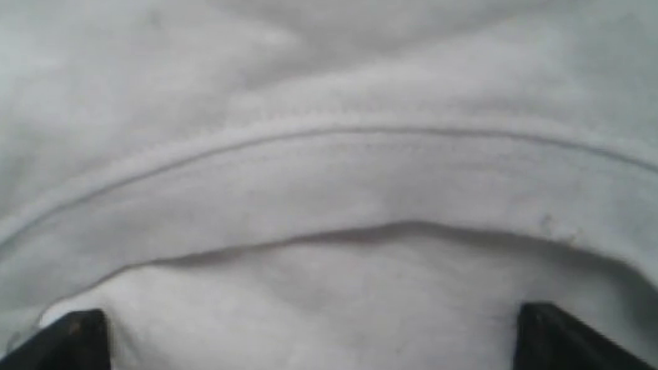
What's the offset between my fingertips and the stitched collar at (320,184), per axis of my own frame?
Right: 0.1 cm, up: 3.5 cm and back: 0.1 cm

